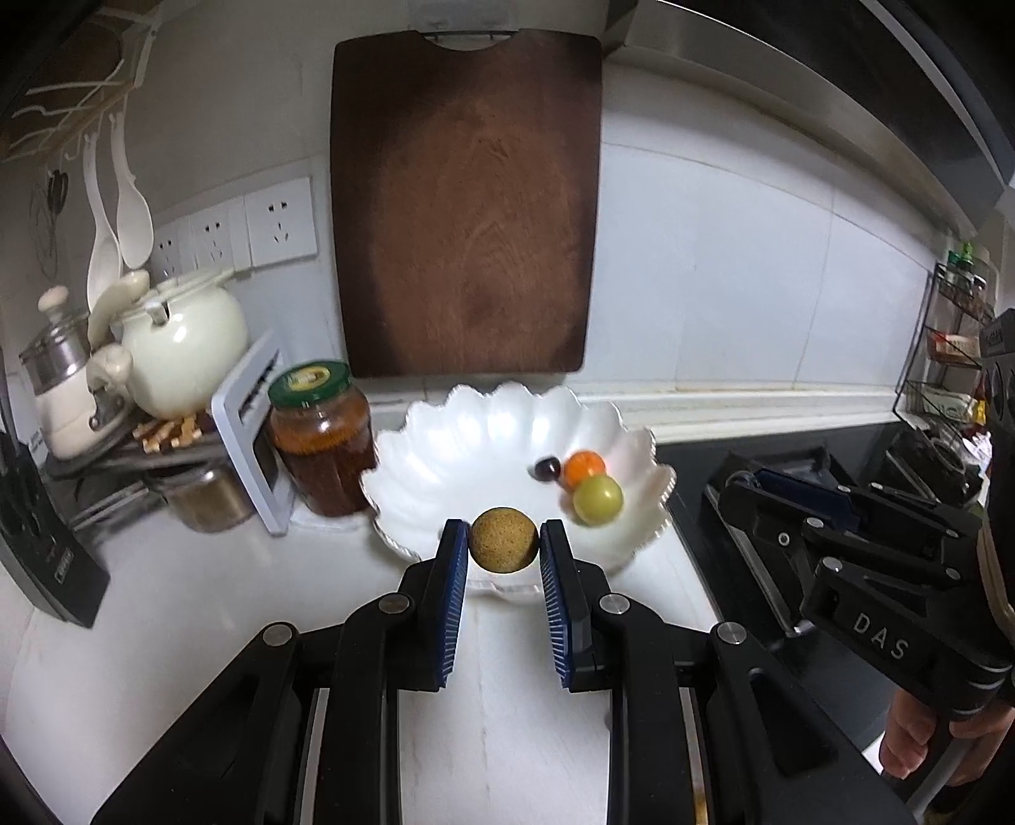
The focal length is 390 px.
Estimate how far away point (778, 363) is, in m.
0.499
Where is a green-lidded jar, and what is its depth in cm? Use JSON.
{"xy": [318, 422], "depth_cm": 31.3}
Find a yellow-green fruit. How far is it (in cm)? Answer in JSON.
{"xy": [502, 537], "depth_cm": 11.6}
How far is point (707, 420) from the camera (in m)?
0.524
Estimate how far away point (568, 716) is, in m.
0.220
